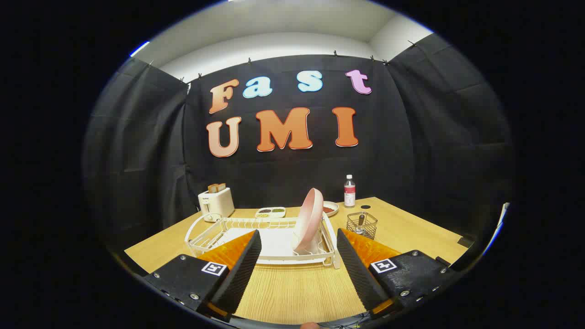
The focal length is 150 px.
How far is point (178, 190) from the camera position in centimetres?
75.1

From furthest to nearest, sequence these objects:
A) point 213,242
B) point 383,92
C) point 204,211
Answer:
point 383,92, point 204,211, point 213,242

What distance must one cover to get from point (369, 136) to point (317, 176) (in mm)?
458

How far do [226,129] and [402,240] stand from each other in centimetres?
110.9

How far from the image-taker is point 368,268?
68mm

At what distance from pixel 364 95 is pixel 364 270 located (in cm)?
113.4

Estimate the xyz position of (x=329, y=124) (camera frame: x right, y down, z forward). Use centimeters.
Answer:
(20.6, -32.8, 87.4)

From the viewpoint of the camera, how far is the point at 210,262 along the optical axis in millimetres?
68

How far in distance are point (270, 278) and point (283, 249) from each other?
0.136 metres

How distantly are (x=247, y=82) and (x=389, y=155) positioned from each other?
1144mm

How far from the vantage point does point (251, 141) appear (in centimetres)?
88.2

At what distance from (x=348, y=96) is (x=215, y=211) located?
1.101 meters

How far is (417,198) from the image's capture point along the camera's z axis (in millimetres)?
799

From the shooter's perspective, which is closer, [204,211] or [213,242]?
[213,242]

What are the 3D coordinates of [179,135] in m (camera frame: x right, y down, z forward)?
(-0.827, -0.282, 0.800)

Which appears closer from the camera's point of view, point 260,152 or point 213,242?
point 213,242

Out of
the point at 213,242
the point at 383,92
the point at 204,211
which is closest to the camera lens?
the point at 213,242

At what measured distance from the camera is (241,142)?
2.893 feet

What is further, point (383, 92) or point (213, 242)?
point (383, 92)

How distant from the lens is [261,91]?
2.827 ft

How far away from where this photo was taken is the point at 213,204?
56.3cm

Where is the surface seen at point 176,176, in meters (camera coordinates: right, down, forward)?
(-0.791, 0.046, 0.755)

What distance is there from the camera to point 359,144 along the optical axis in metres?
0.878
